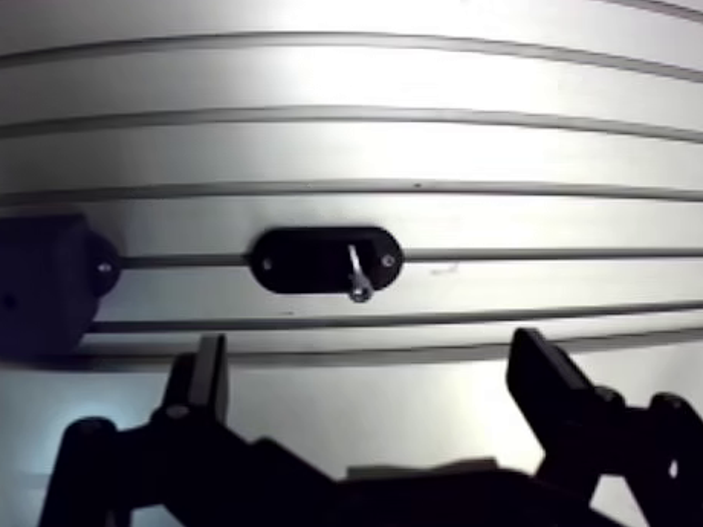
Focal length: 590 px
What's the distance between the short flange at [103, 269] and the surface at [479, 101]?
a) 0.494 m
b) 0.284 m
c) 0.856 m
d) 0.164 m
b) 0.284 m
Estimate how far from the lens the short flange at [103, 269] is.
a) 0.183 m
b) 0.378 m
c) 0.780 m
b) 0.378 m
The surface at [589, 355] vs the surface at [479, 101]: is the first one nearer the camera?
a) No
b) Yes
a) No
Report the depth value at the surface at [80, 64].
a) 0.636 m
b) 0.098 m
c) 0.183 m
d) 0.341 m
d) 0.341 m
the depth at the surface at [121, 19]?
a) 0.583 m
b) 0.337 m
b) 0.337 m
